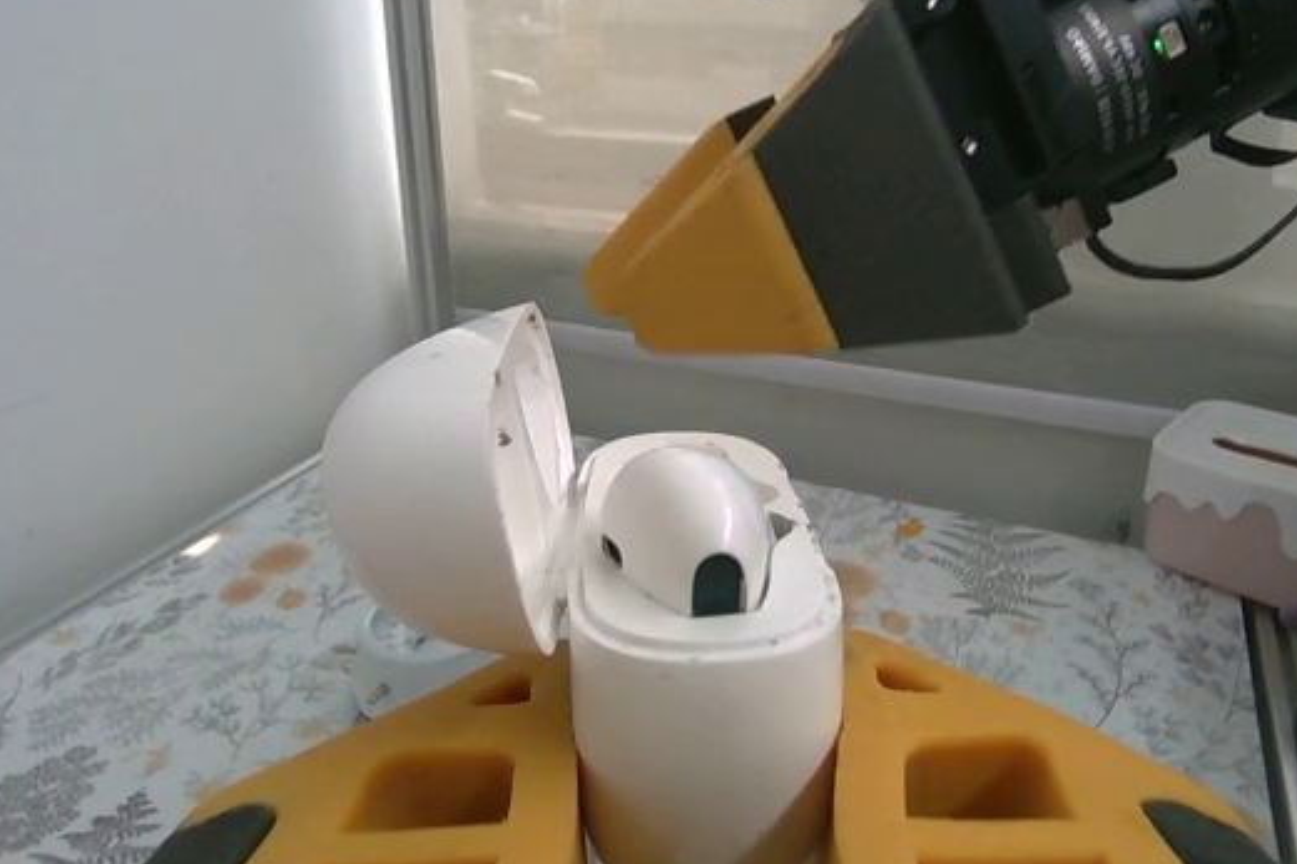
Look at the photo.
The white earbud at [685, 529] appears at a camera distance of 2.7 inches.
The charging case at [464, 514] appears at a camera distance of 2.6 inches.
The lid at [449, 451] appears at a camera distance of 2.7 inches.
